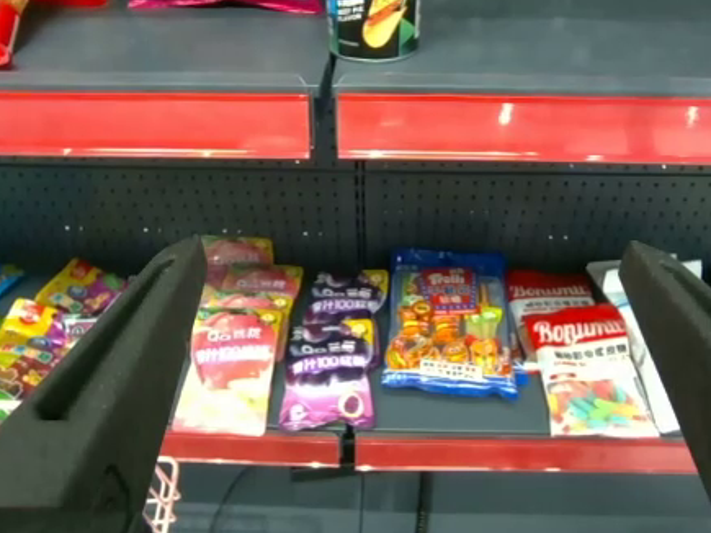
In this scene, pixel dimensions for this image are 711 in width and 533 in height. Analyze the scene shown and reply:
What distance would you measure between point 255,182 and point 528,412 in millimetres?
461

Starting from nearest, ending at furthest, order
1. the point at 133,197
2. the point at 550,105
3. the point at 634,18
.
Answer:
the point at 550,105, the point at 634,18, the point at 133,197

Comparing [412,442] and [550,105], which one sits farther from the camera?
[412,442]

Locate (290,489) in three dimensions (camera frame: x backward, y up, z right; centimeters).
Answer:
(-94.7, -40.4, -11.6)

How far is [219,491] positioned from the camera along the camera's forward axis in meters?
0.946

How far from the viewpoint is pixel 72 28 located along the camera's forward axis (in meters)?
0.443

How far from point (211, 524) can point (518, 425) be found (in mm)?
601

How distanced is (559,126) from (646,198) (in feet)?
1.582

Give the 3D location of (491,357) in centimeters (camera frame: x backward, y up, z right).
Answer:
(-63.6, -11.1, 16.7)

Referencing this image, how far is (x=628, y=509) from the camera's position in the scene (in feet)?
3.027

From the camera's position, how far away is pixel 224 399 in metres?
0.629

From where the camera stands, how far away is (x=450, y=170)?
2.300ft

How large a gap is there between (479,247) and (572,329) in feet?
0.636

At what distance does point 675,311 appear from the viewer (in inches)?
3.95

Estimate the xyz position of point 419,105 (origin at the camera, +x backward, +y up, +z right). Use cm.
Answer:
(-32.7, 9.9, 4.0)

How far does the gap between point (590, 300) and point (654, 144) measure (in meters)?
0.429

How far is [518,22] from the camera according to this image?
1.368ft

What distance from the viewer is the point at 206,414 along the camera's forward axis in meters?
0.622

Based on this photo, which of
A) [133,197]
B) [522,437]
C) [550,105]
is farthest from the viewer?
[133,197]

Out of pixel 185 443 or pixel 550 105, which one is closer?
pixel 550 105

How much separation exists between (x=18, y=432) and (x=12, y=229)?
877 millimetres

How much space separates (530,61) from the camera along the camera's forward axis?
0.350 metres
